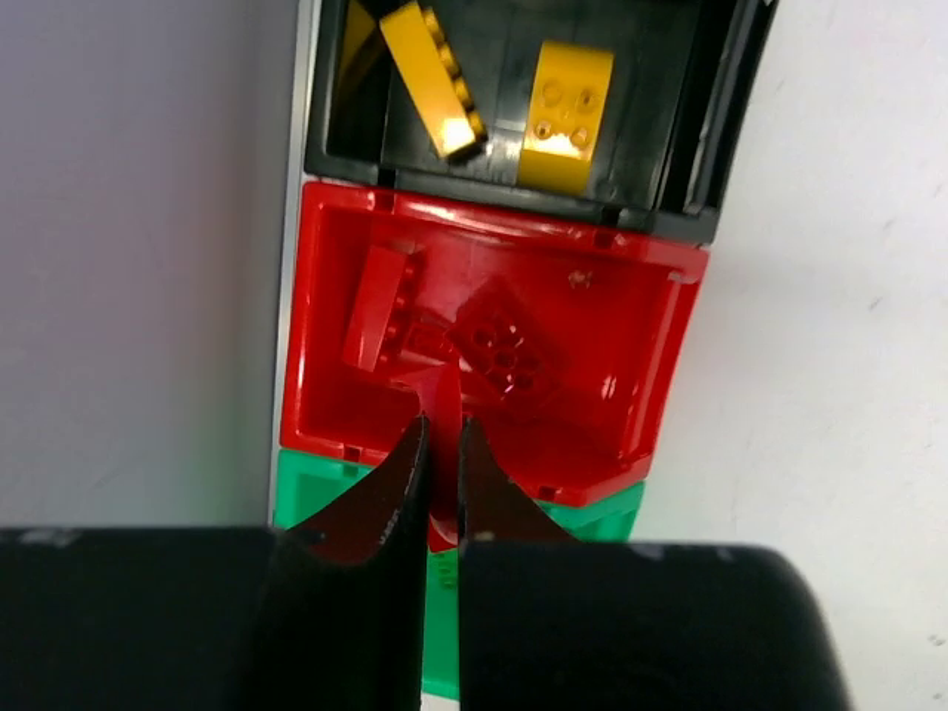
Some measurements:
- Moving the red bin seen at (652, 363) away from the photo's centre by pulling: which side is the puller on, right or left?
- right
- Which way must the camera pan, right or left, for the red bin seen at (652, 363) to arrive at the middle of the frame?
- right
